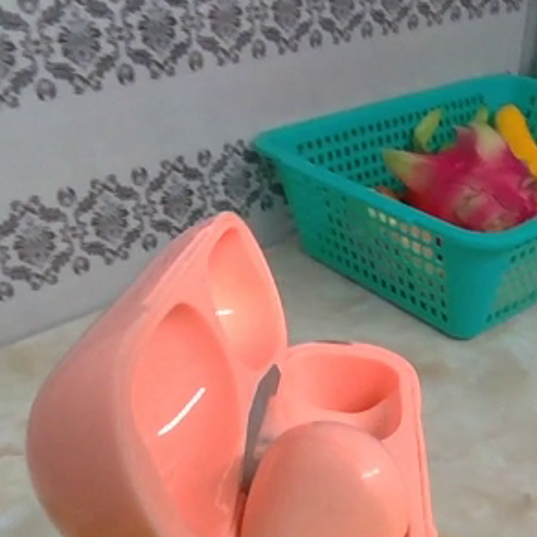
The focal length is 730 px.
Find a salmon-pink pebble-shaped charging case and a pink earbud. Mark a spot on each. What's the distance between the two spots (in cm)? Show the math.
Salmon-pink pebble-shaped charging case: at (138, 416), depth ≈ 5.8 cm
Pink earbud: at (322, 521), depth ≈ 6.1 cm
Gap across the image ≈ 1.7 cm
Depth gap = 6.1 - 5.8 = 0.3 cm
Straight-line distance = sqrt(gap across the image^2 + depth gap^2) = sqrt(1.7^2 + 0.3^2) = 1.7 cm
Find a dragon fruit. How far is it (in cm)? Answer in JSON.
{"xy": [475, 184], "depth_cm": 56.7}
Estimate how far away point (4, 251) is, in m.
0.510
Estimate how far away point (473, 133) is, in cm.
58.4
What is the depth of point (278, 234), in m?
0.674
